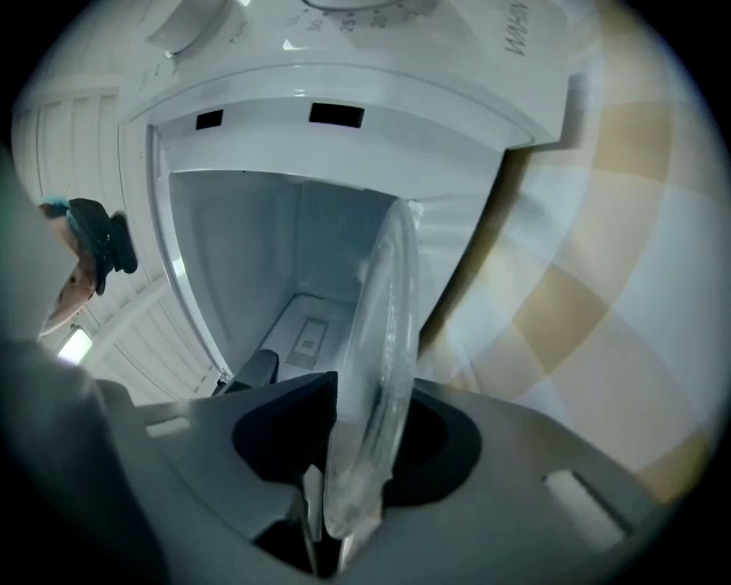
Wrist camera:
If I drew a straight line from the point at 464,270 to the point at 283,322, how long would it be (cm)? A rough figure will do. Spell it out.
thirty-five centimetres
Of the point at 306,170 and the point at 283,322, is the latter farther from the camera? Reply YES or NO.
YES
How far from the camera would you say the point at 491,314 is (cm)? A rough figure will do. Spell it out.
eight centimetres
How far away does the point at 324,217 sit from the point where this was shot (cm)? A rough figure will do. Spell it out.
thirty-three centimetres
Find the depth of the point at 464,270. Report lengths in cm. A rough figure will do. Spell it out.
eleven centimetres
